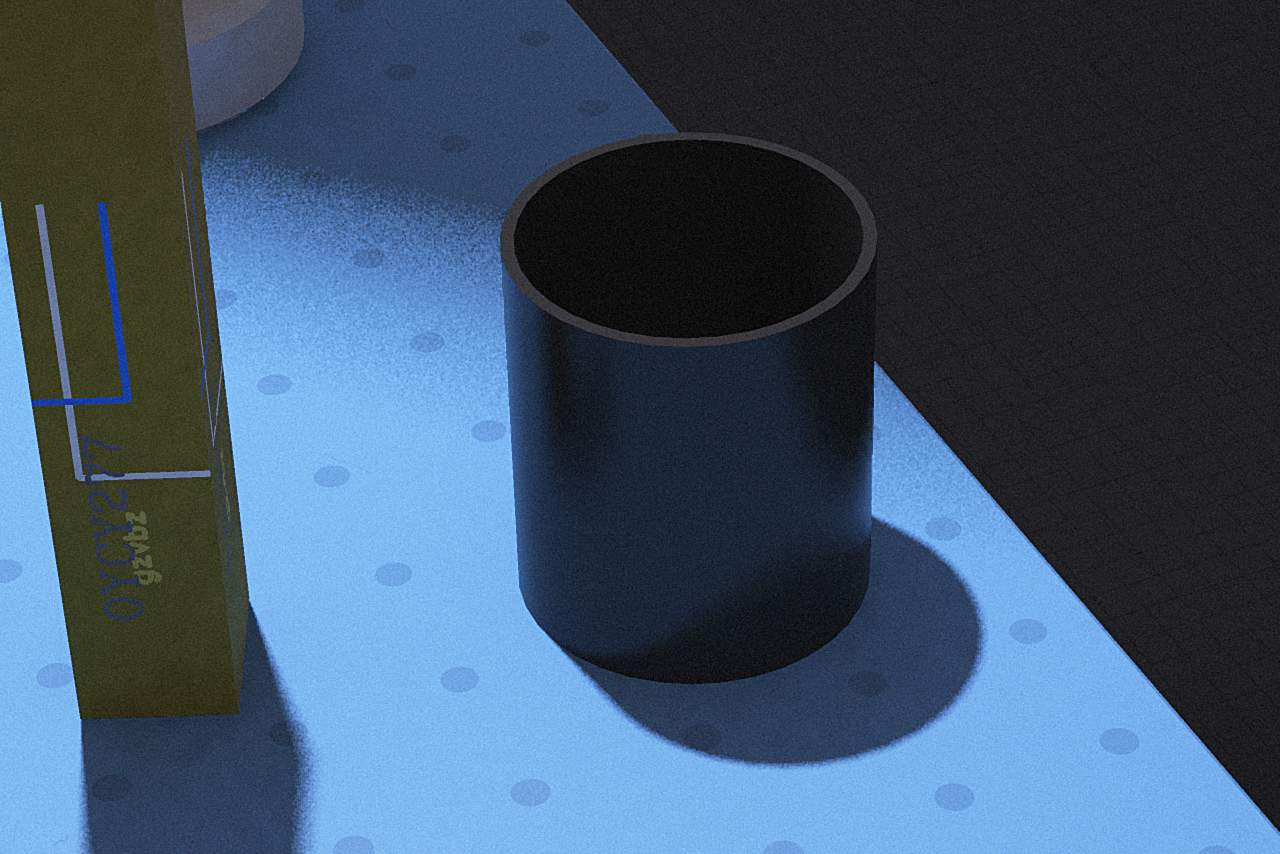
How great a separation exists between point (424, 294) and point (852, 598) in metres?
0.169

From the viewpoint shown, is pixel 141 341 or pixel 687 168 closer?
pixel 141 341

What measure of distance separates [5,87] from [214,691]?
0.530ft

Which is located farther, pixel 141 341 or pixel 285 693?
pixel 285 693

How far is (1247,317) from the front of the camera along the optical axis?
2294mm

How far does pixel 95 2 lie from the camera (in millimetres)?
705

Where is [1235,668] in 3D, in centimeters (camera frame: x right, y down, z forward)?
(33.1, 13.4, 203.2)

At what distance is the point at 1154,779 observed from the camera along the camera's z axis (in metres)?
0.796

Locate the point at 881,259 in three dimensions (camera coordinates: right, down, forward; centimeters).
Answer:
(15.6, -10.8, 235.4)

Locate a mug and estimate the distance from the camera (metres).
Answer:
(691, 442), 0.782 metres

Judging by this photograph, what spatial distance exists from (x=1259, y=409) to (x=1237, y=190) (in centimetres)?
23.9

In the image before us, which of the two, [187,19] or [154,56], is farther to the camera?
[187,19]

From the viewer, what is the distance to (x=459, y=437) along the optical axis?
0.898 metres

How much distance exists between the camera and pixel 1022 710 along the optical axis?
81.4 centimetres

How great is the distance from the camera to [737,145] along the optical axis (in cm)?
82.8

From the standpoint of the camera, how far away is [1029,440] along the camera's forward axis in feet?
7.217

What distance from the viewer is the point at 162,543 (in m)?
0.788

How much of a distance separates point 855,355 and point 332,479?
0.155 metres
